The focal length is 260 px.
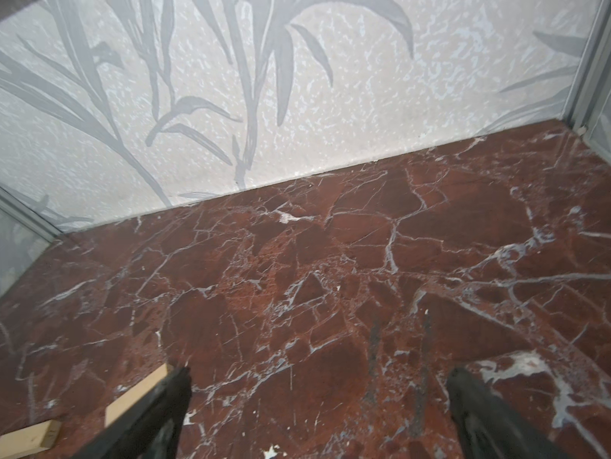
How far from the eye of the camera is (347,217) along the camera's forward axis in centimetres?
39.4

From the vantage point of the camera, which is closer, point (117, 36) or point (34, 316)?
point (117, 36)

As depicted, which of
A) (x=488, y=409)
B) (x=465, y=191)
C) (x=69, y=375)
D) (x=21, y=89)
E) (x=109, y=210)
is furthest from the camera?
(x=109, y=210)

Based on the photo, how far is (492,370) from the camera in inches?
8.53

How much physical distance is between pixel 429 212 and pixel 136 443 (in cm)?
35.9

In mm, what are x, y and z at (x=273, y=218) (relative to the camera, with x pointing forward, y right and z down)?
(454, -55, -18)

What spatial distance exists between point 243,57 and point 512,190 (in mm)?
432

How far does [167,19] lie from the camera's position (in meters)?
0.392

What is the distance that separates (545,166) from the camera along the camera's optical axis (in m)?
0.331

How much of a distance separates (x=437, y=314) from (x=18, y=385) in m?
0.598

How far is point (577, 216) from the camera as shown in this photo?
275 millimetres

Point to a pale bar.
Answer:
[138, 397]

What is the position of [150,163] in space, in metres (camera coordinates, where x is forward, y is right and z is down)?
(0.570, -0.331, -0.133)

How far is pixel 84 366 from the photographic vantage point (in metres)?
0.380

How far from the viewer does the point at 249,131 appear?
495mm

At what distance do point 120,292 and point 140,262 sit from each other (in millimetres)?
59

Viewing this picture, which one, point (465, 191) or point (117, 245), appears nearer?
point (465, 191)

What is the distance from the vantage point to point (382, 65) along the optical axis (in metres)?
0.397
